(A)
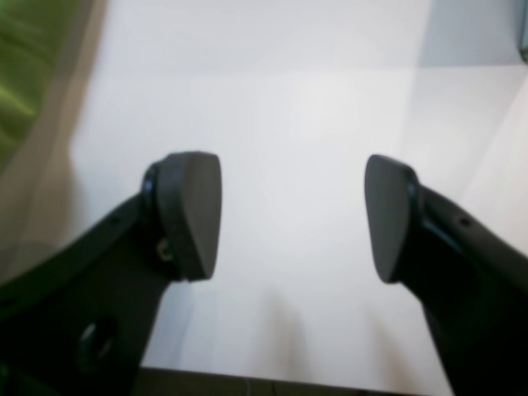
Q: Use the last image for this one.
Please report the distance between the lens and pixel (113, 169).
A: 184 mm.
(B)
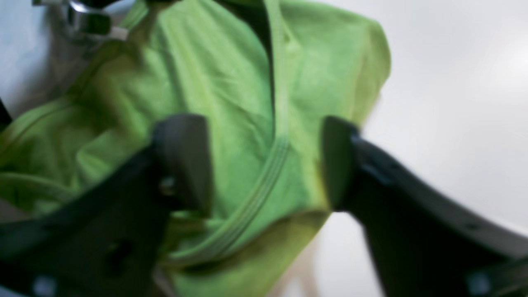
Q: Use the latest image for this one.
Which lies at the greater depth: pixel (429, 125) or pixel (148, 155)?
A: Pixel (429, 125).
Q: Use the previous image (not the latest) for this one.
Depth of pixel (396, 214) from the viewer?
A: 81 mm.
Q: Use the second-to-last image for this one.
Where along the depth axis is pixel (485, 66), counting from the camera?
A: 292 mm.
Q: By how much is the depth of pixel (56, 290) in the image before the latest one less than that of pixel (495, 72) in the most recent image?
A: 154 mm.
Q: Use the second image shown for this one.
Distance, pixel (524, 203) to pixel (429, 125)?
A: 111 mm.
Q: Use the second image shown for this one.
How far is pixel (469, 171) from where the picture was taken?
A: 194 mm.
